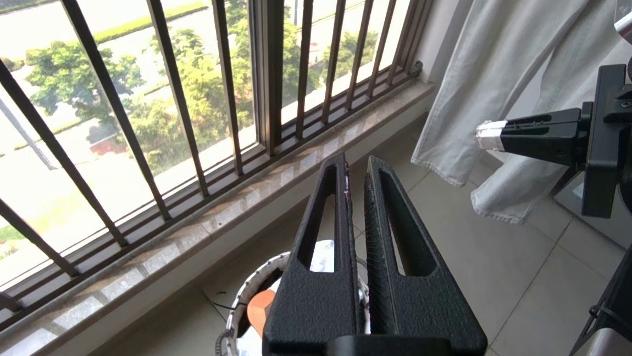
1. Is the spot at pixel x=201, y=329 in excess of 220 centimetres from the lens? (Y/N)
N
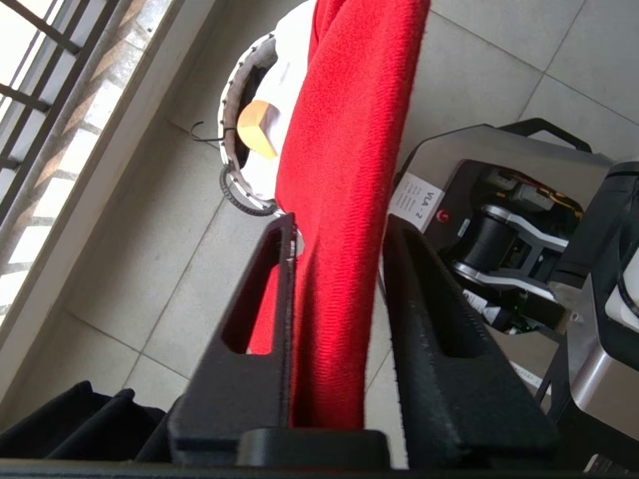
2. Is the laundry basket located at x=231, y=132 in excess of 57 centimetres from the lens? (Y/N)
Y
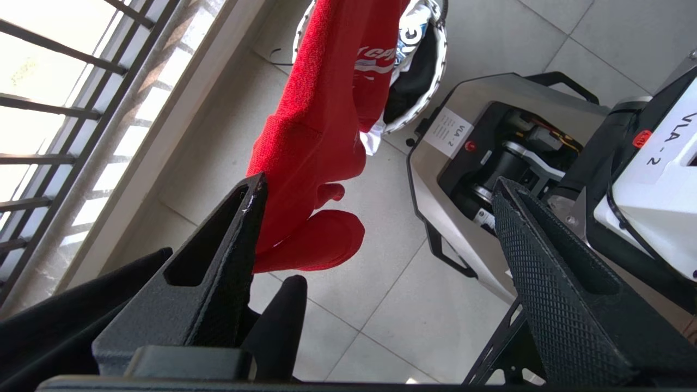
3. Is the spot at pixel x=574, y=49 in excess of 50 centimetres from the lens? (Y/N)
Y
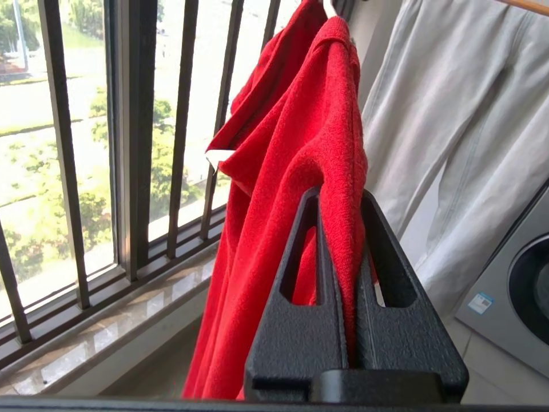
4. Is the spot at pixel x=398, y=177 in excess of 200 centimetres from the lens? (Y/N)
N
